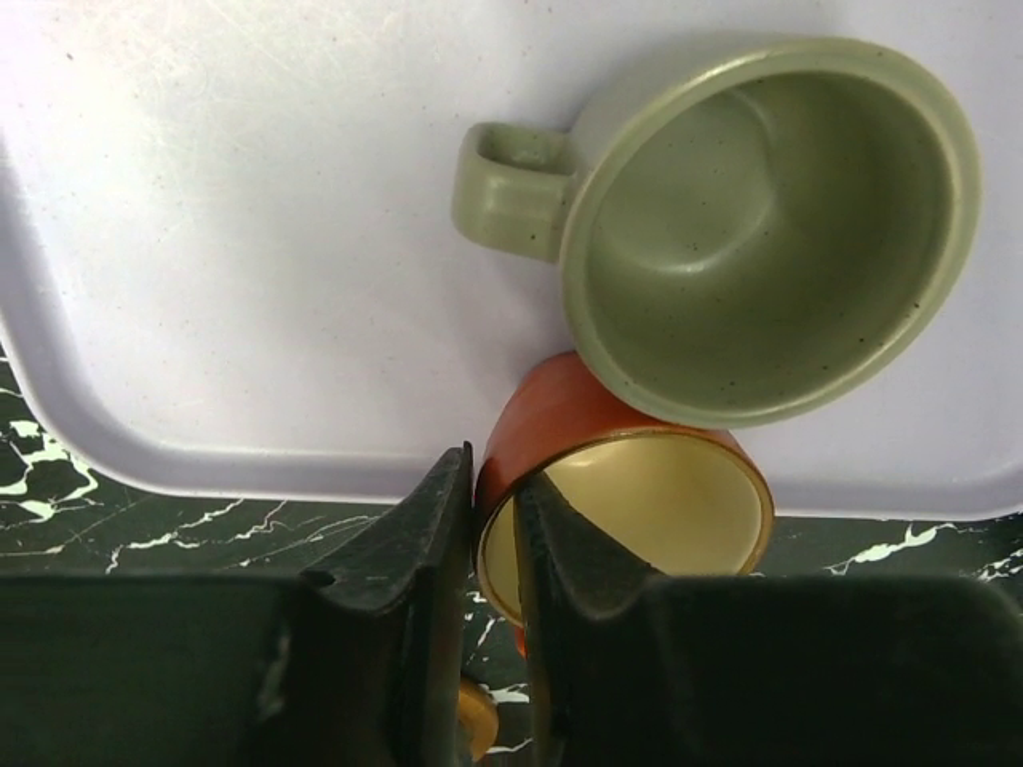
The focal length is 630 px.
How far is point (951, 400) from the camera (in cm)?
18.5
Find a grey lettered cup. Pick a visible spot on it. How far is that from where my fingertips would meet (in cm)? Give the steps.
Where the fingertips would meet: at (492, 467), depth: about 14.9 cm
Grey lettered cup: at (752, 211), depth: about 14.0 cm
Ahead = object depth - fingertip depth = 14.0 - 14.9 = -0.9 cm
Right of the fingertips: about 5.9 cm
Down from the fingertips: about -5.8 cm
Distance = sqrt(ahead^2 + right^2 + down^2) = sqrt((-0.9)^2 + 5.9^2 + (-5.8)^2) = 8.3 cm
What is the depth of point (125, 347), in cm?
16.5
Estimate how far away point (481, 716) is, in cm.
26.8
